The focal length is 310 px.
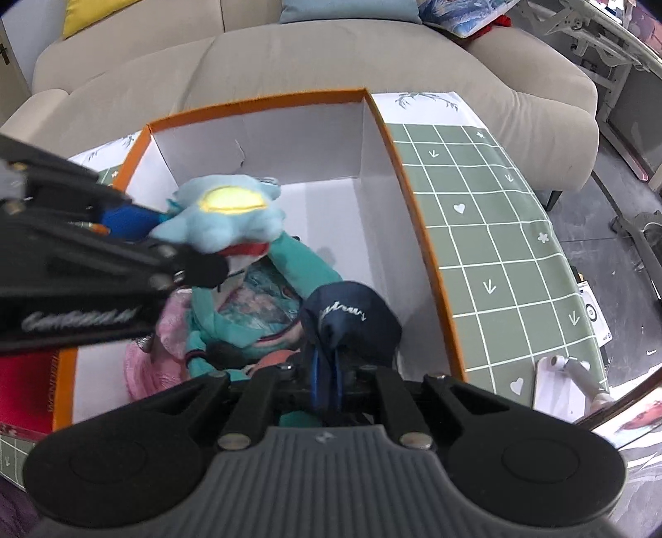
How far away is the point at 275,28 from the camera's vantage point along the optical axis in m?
0.653

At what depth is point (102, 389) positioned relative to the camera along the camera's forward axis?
0.512 ft

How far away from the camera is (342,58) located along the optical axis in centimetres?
51.6

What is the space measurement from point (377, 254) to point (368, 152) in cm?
9.4

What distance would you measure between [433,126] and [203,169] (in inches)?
12.56

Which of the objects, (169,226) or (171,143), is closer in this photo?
(169,226)

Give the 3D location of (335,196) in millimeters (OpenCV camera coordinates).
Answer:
(9, -86, 317)

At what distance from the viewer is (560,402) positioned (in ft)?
0.637

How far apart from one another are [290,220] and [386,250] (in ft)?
0.357

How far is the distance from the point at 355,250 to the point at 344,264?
0.018 metres

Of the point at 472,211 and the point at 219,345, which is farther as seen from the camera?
the point at 472,211

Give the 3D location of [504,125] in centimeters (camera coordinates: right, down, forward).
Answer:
(37.5, -32.4, 51.7)

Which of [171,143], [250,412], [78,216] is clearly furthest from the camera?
[171,143]

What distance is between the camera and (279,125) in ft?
0.854

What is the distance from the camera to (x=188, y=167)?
0.939ft

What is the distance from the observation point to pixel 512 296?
255 millimetres

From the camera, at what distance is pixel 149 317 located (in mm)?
84

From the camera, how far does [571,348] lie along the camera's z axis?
22.3 centimetres

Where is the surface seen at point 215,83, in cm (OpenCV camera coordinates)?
(-22.3, -39.1, 50.4)

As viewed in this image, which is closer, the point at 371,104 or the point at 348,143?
the point at 371,104

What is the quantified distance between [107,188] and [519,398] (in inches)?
12.22

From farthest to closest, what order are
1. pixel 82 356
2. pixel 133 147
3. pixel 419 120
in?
pixel 419 120 > pixel 133 147 > pixel 82 356

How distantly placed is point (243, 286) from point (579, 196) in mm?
1251
